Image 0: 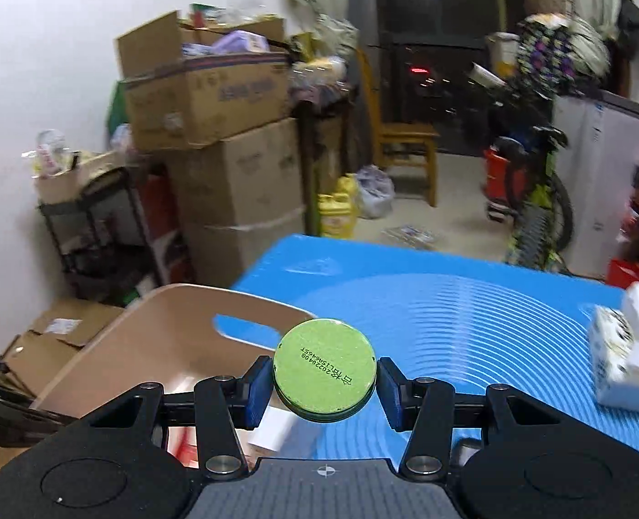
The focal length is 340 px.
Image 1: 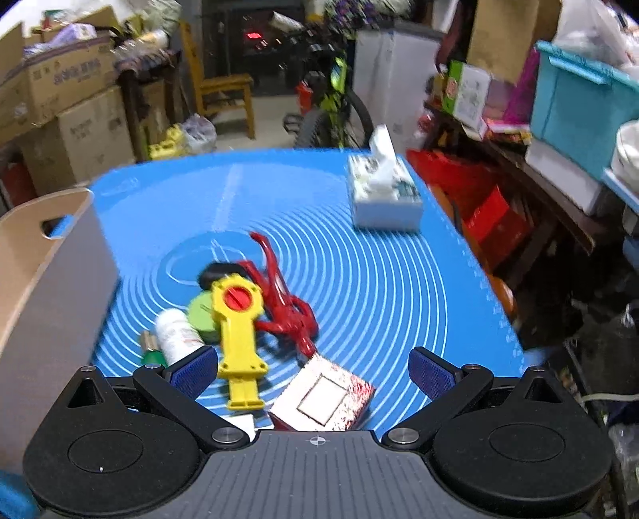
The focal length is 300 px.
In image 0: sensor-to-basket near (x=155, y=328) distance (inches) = 12.6
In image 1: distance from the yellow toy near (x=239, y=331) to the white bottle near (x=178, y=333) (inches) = 2.1
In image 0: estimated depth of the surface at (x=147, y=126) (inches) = 30.3
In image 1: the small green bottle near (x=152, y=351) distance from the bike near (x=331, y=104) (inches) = 37.1
